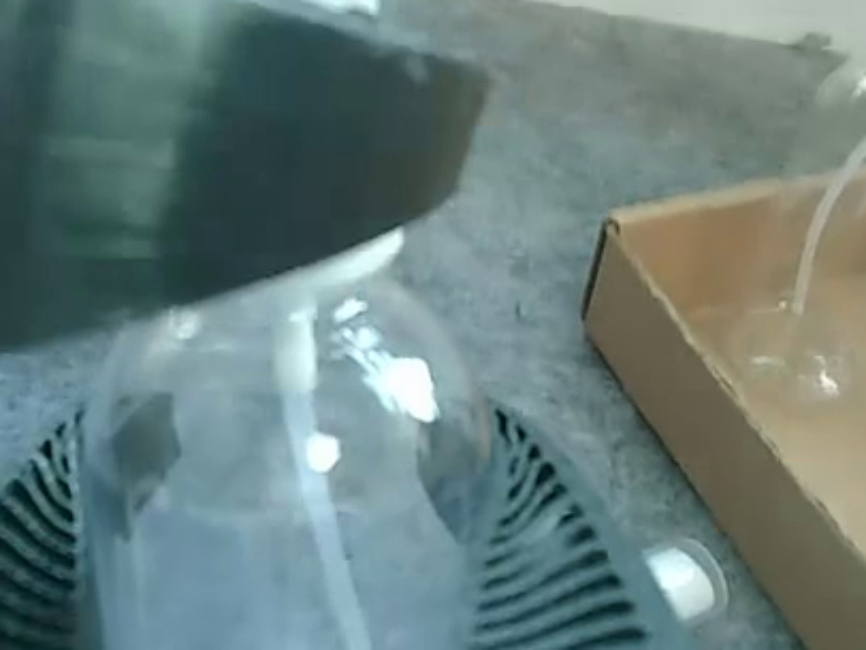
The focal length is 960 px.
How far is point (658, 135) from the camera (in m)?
0.37
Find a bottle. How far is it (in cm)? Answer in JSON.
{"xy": [289, 431], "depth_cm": 9.1}
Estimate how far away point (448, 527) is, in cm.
9.8
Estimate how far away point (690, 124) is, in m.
0.37
